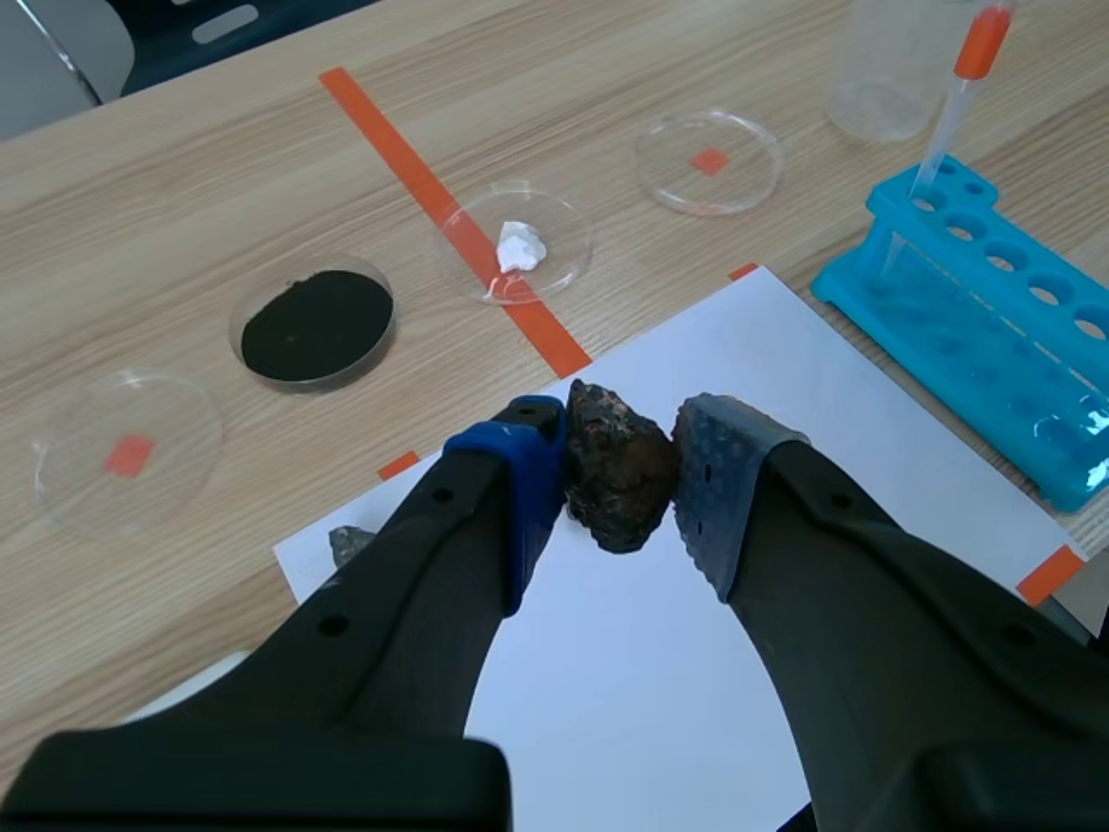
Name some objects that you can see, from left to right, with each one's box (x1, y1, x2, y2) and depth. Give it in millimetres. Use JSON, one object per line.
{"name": "clear petri dish", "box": [35, 369, 222, 539], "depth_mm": 337}
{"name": "clear petri dish", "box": [229, 255, 397, 393], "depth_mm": 368}
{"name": "black powder", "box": [241, 270, 393, 381], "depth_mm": 368}
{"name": "white paper sheet", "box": [276, 269, 1074, 832], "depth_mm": 272}
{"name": "orange tape strip", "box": [321, 68, 591, 378], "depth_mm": 363}
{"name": "clear petri dish", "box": [430, 180, 593, 305], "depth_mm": 397}
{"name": "white powder chunk", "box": [497, 222, 548, 274], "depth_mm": 376}
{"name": "clear petri dish", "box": [636, 111, 783, 217], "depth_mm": 426}
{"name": "blue test tube rack", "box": [813, 156, 1109, 511], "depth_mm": 338}
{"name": "clear plastic cup", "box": [828, 0, 981, 142], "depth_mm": 395}
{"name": "plastic tube with orange cap", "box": [911, 0, 1015, 196], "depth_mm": 234}
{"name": "orange tape strip", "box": [1017, 546, 1085, 607], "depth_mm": 291}

